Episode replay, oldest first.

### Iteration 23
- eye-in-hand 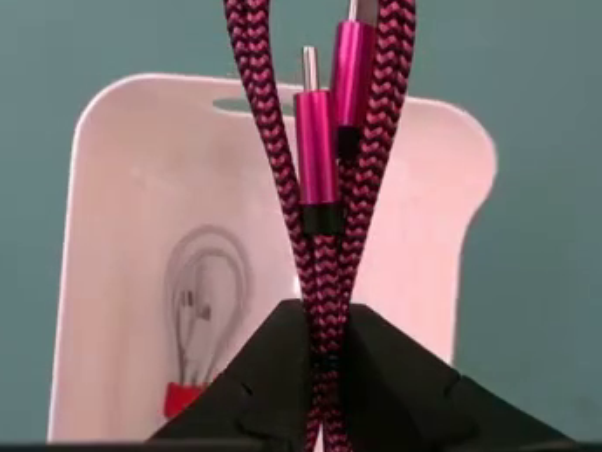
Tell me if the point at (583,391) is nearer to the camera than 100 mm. No
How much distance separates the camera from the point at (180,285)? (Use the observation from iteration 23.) About 212 mm
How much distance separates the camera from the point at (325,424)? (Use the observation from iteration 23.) About 93 mm

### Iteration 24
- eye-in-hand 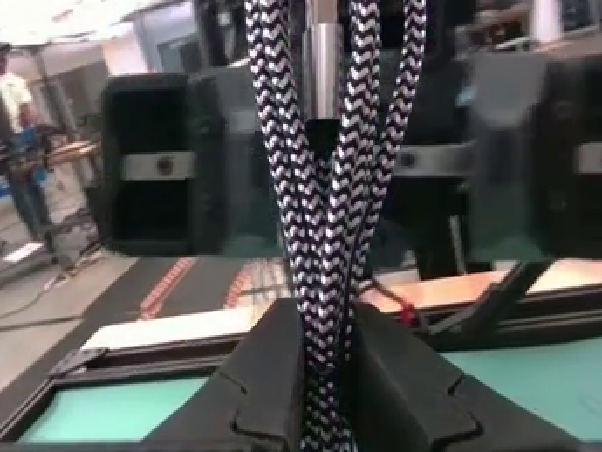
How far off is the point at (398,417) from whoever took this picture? About 68 mm
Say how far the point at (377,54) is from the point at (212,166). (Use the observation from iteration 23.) About 135 mm
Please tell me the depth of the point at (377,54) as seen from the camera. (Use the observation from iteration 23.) About 89 mm
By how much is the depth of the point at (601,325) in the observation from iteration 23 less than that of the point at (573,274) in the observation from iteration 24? 407 mm
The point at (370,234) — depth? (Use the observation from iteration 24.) About 94 mm
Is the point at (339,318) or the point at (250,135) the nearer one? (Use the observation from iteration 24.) The point at (339,318)
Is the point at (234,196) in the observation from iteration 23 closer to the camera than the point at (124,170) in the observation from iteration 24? No
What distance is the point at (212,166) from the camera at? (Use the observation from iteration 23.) About 216 mm
